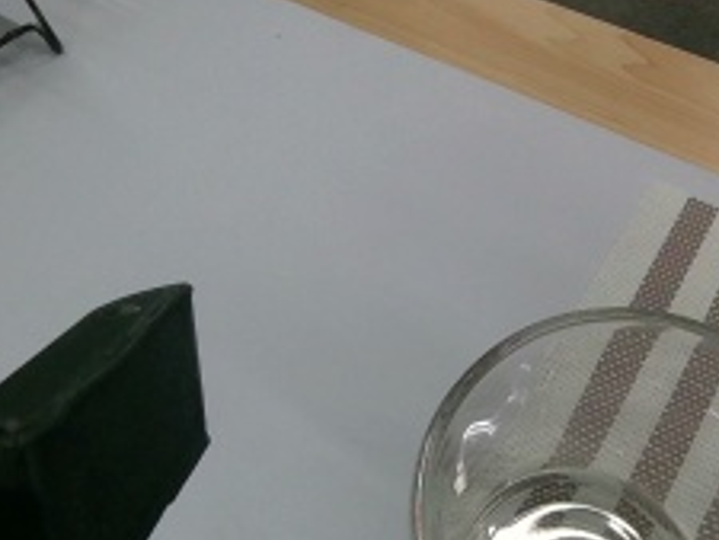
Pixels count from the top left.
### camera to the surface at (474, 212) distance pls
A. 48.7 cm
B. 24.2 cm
B

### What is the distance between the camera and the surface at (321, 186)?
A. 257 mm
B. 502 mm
A

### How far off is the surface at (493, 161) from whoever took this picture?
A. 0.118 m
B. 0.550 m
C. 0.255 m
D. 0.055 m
C

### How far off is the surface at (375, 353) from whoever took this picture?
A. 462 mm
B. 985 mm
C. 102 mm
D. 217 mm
D

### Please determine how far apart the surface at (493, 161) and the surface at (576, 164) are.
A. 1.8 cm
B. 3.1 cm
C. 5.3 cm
B

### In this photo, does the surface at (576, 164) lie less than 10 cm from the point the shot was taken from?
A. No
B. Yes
A

